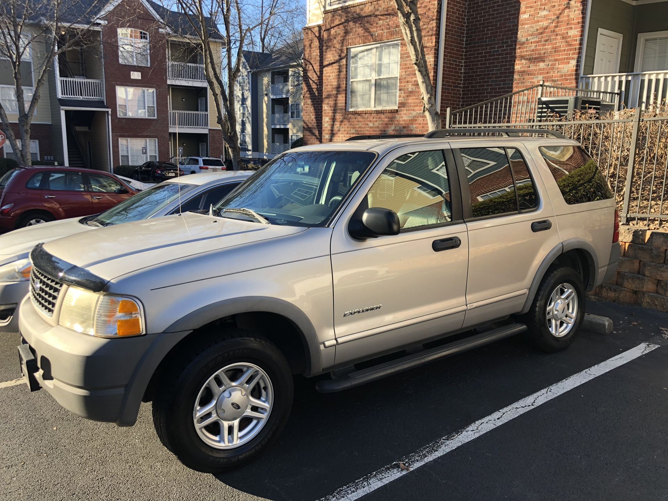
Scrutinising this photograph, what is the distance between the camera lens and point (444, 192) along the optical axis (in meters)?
4.16

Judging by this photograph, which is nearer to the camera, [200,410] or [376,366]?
[200,410]

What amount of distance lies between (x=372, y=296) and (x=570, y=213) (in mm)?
2428

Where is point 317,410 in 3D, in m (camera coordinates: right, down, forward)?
(-0.12, 1.20, 4.04)

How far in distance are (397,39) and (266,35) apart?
15.1ft

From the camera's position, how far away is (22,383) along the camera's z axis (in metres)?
4.42

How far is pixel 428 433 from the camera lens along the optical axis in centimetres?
368

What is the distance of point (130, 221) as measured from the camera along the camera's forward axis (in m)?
5.85

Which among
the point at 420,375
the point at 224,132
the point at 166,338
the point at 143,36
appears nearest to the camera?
the point at 166,338

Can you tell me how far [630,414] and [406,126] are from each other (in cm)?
1068

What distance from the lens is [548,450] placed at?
347 centimetres

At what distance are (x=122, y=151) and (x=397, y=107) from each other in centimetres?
2446

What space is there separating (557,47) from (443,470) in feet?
36.6

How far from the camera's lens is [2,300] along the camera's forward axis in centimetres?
463

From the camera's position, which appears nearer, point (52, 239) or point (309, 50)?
point (52, 239)

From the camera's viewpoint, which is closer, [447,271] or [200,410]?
[200,410]

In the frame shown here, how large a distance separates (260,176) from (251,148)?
48832mm

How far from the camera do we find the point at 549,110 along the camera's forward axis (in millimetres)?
10742

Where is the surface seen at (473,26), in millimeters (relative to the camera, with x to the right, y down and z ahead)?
(3432, -5492, 13234)

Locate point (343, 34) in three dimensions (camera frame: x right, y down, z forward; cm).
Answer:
(25, -594, 1482)

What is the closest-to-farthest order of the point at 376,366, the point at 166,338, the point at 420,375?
the point at 166,338 → the point at 376,366 → the point at 420,375

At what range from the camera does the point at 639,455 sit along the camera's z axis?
3412mm

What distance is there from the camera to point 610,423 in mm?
3803
